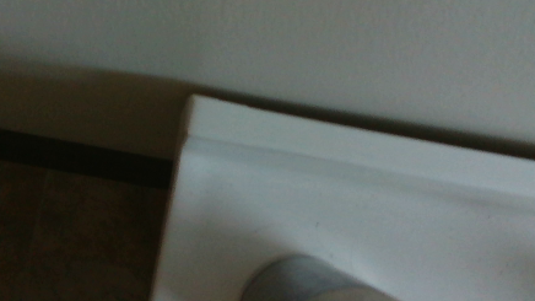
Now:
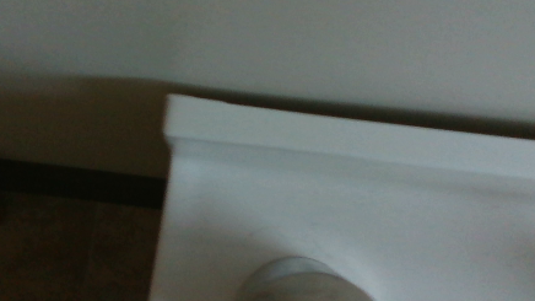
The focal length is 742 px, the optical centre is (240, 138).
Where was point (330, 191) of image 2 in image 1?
[339, 191]
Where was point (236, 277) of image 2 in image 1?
[241, 270]
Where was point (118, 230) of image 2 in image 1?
[68, 196]
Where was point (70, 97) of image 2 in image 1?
[74, 77]
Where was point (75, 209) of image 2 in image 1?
[24, 172]
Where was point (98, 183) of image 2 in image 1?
[50, 148]
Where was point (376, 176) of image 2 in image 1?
[386, 181]
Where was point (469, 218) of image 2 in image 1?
[468, 225]
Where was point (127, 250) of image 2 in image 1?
[75, 216]
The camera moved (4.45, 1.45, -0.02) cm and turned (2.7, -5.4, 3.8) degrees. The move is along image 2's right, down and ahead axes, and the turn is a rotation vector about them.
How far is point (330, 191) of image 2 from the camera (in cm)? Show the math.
Same point in image 1: (339, 191)
Lens distortion: small
With the camera's turn undone = (339, 191) rotated by (-2.7, 5.4, -3.8) degrees = (416, 218)
Disparity in x = 416 - 330 = 86 px
Pixels from centre = 416 - 240 = 176 px
Depth = (focal length × move right - pixels from centre × move ahead) / disparity = (742 × 4.45 - 176 × (-0.02)) / 86 = (3301.9 - (-3.52)) / 86 = 3305.42 / 86 = 38.4 cm
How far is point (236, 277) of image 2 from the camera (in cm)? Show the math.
Same point in image 1: (241, 270)
Lens distortion: small
With the camera's turn undone = (241, 270) rotated by (-2.7, 5.4, -3.8) degrees = (322, 304)
Disparity in x = 322 - 236 = 86 px
Pixels from centre = 322 - 240 = 82 px
Depth = (focal length × move right - pixels from centre × move ahead) / disparity = (742 × 4.45 - 82 × (-0.02)) / 86 = (3301.9 - (-1.64)) / 86 = 3303.54 / 86 = 38.4 cm
